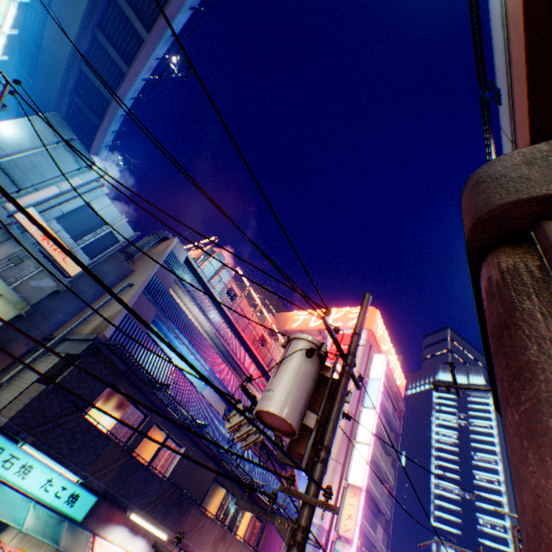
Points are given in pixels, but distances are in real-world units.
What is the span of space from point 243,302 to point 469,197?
75.1ft

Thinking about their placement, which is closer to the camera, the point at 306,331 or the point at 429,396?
the point at 306,331

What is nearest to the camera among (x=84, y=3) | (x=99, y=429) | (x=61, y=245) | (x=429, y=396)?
(x=61, y=245)

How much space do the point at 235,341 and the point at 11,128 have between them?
16.4 m

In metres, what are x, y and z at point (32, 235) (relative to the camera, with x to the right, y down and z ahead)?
(-9.17, -1.51, 10.39)

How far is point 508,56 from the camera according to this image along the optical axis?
155 inches

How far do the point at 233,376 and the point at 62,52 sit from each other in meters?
28.1

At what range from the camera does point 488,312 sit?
281 cm

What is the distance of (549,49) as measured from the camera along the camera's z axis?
3070mm

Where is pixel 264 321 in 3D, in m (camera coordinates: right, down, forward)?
(-1.72, 6.70, 40.81)

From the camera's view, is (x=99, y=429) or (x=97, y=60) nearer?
(x=99, y=429)

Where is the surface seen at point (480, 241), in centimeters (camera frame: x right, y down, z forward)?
(240, -40, 323)

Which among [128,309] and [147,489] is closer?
[128,309]

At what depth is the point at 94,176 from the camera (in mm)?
12297

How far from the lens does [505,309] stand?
248cm

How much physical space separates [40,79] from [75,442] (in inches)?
1218

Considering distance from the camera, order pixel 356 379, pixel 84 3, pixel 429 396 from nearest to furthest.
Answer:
pixel 356 379, pixel 84 3, pixel 429 396

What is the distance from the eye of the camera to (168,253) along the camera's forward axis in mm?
17078

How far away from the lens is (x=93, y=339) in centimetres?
927

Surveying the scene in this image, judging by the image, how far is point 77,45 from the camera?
21203mm

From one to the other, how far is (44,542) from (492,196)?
43.6 ft

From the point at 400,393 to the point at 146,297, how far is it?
1505 inches

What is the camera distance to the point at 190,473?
12820 mm
